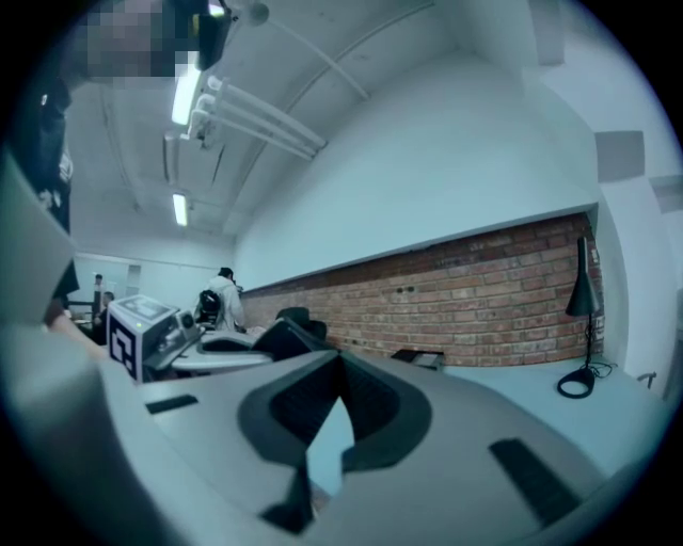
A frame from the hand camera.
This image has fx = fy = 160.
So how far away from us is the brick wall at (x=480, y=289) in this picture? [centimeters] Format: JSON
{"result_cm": 63.6}

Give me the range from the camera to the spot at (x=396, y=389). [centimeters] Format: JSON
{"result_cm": 6.0}

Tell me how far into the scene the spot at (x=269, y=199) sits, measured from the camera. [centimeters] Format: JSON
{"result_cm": 236.4}

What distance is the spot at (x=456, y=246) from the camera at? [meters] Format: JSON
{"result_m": 0.734}

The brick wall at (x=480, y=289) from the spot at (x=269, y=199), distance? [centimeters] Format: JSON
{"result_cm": 284.7}

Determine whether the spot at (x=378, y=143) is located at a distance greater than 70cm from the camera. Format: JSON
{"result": true}

